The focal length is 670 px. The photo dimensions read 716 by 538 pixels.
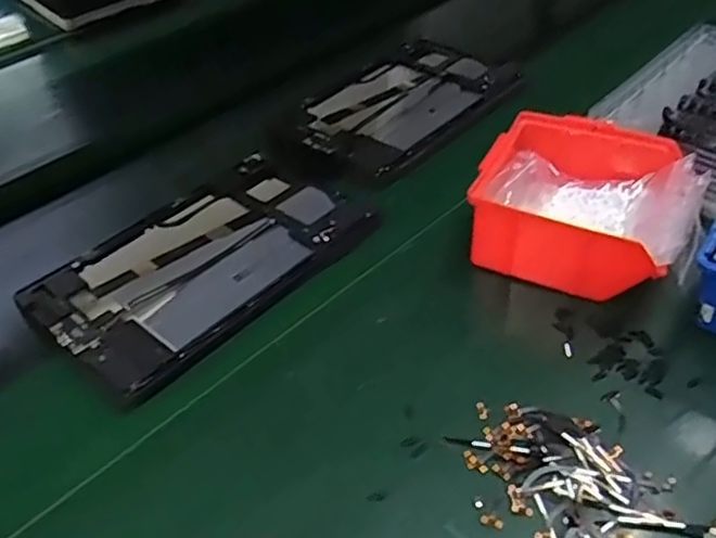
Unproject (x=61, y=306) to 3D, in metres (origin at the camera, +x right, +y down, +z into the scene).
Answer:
(-0.214, 0.027, 0.481)

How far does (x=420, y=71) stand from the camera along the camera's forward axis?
0.723 meters

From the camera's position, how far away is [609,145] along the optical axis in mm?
505

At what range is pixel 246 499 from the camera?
402mm

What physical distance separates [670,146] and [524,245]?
0.141 metres

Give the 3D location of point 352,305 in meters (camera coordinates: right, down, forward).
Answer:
(-0.004, 0.025, 0.466)

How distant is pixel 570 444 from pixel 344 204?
0.261 meters

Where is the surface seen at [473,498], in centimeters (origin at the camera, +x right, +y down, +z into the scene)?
(6.3, 12.5, 36.3)

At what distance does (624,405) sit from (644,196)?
0.564ft

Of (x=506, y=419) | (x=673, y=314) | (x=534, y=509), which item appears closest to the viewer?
(x=534, y=509)

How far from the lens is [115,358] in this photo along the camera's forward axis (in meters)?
0.438

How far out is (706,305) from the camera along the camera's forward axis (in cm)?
42.0

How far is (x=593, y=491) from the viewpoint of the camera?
36.0cm

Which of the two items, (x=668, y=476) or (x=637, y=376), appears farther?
(x=637, y=376)

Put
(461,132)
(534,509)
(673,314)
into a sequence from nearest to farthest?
(534,509) → (673,314) → (461,132)

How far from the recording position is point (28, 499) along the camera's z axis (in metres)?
0.380

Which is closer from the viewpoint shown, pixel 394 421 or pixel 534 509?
pixel 534 509

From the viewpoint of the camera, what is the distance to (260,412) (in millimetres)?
425

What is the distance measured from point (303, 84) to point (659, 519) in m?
1.165

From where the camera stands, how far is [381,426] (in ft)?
1.340

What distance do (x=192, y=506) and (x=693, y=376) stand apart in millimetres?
312

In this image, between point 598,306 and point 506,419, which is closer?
point 506,419

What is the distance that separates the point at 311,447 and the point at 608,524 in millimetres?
173
